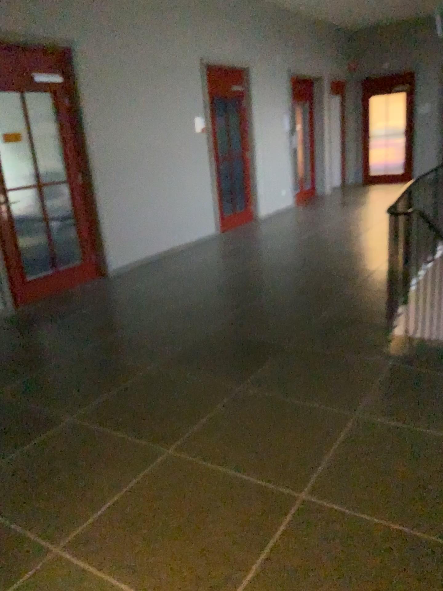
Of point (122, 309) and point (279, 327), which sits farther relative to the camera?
point (122, 309)

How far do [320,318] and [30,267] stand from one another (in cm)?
286

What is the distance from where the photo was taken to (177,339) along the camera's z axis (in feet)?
12.2

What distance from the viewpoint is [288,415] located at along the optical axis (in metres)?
2.59

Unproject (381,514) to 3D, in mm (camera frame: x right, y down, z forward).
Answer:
(601, 847, 1868)

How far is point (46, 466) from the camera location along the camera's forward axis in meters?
2.34

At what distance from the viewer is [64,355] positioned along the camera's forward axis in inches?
141

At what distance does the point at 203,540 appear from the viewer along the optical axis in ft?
5.98

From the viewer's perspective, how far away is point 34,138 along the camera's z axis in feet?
16.1

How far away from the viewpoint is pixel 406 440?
7.49ft

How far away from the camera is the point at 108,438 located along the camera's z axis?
251 centimetres

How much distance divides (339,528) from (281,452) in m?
0.51

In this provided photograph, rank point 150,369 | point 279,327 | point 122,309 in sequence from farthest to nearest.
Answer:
point 122,309 > point 279,327 > point 150,369

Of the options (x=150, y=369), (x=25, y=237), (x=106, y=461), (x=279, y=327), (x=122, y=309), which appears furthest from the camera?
(x=25, y=237)

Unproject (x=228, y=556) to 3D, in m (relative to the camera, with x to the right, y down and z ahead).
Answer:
(0.03, 0.94, 1.74)

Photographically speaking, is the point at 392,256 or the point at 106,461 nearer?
the point at 106,461

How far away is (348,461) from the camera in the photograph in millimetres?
2189

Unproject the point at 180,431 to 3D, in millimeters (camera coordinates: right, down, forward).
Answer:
(-205, 723, 2523)

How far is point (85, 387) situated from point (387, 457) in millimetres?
1811

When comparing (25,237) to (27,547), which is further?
(25,237)

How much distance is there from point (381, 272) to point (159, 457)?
11.1 ft

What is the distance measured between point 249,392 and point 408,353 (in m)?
1.06

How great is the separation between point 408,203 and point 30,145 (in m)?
3.54
